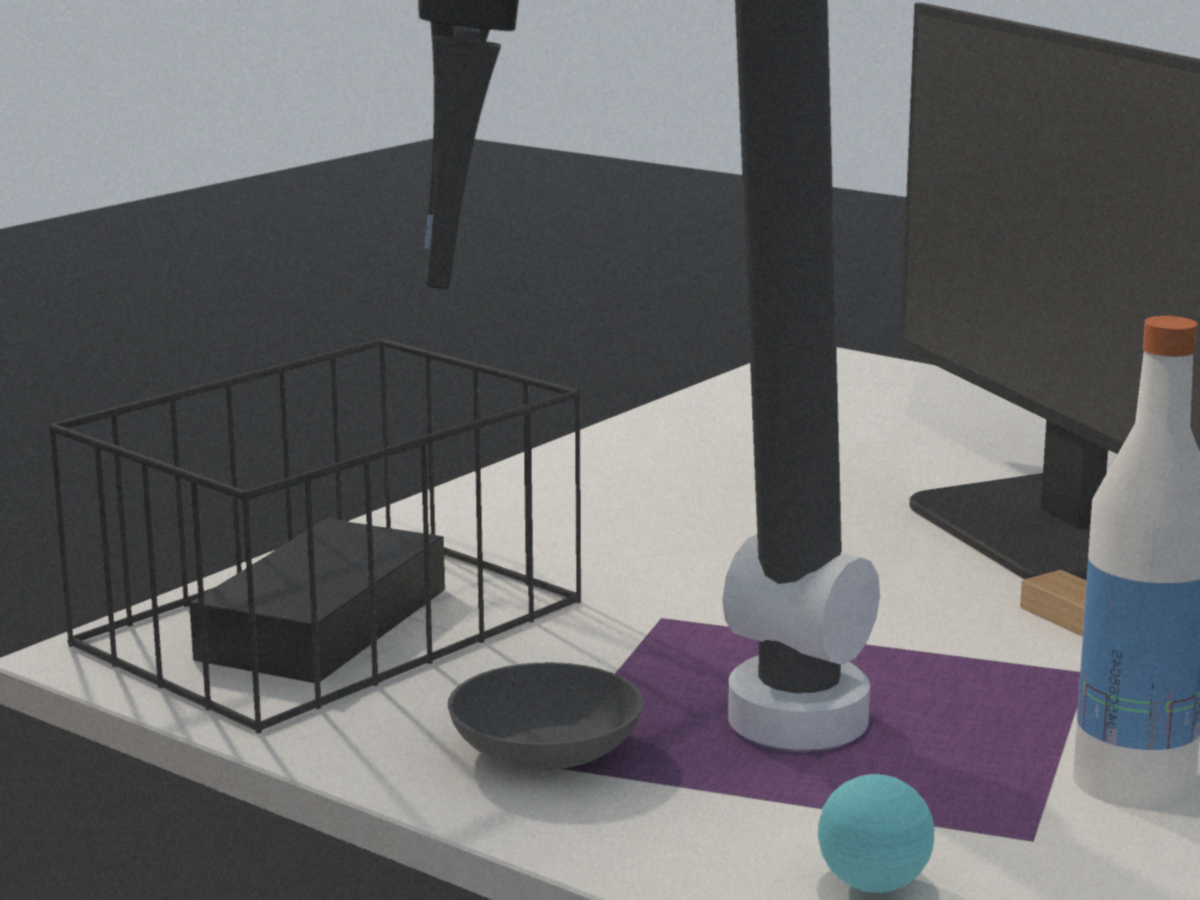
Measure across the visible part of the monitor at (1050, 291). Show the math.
Real span ≈ 43.3 cm
Edges: (1050, 28), (1050, 572)
Apparent span = 572 - 28 = 544 px
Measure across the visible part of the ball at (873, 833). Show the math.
Real span ≈ 6.5 cm
Edges: (818, 833), (934, 833)
Apparent span = 934 - 818 = 116 px
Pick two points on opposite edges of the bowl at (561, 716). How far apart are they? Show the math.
Real span ≈ 12.3 cm
Edges: (450, 716), (638, 716)
Apparent span = 638 - 450 = 188 px
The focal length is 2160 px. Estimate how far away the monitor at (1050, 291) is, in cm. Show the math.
Depth = focal length × real span / apparent span = 2160 × 43.3 / 544 = 171.9 cm
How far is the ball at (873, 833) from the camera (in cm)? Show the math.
Depth = focal length × real span / apparent span = 2160 × 6.5 / 116 = 121.0 cm
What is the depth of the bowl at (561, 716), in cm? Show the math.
Depth = focal length × real span / apparent span = 2160 × 12.3 / 188 = 141.3 cm
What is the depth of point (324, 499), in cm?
395.6
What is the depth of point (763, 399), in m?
1.35
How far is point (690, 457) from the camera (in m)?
2.00
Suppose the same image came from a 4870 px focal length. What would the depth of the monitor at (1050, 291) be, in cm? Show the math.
Depth = focal length × real span / apparent span = 4870 × 43.3 / 544 = 387.6 cm
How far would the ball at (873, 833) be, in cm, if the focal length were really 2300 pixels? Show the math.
Depth = focal length × real span / apparent span = 2300 × 6.5 / 116 = 128.9 cm
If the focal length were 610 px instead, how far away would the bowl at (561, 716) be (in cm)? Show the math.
Depth = focal length × real span / apparent span = 610 × 12.3 / 188 = 39.9 cm
